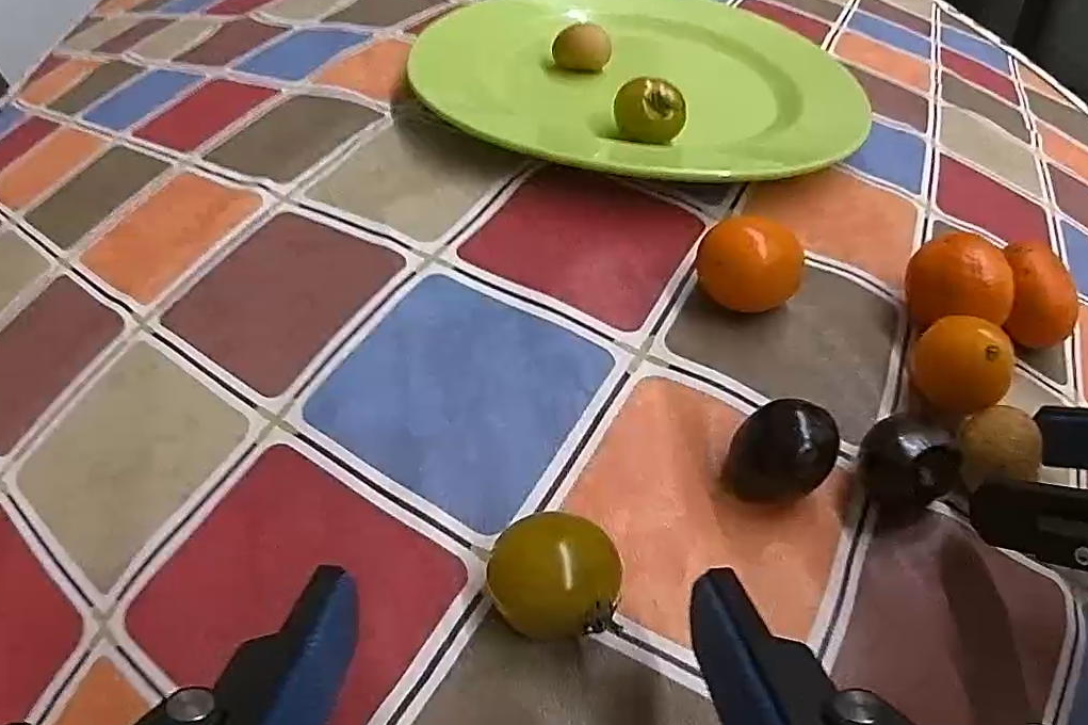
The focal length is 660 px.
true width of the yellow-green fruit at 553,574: 2.8 centimeters.
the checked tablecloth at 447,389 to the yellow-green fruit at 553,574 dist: 7.2 centimeters.
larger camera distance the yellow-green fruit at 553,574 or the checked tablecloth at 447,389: The checked tablecloth.
